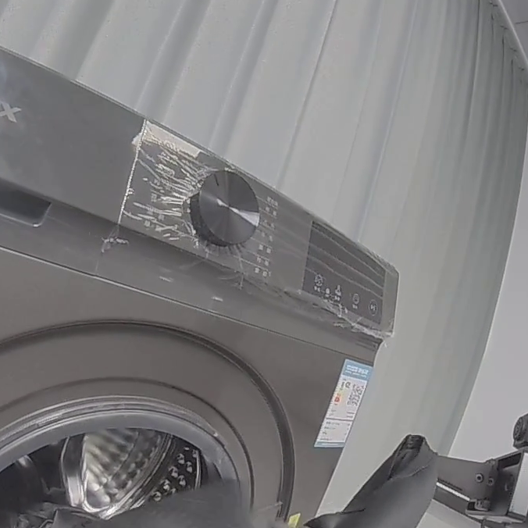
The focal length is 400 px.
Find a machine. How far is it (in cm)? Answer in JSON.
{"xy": [48, 318], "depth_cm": 27.1}
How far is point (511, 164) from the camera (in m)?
2.012
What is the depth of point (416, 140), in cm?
137.1
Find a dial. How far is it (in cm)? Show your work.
Pixel: (226, 210)
Edges: (215, 171), (233, 245)
Span in pixels = sqrt((233 - 215)^2 + (245 - 171)^2) = 76 px
True span ≈ 6.1 cm
Depth = focal length * true span / span in pixels = 400 * 6.1 / 76 = 32.1 cm
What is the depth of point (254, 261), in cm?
34.7
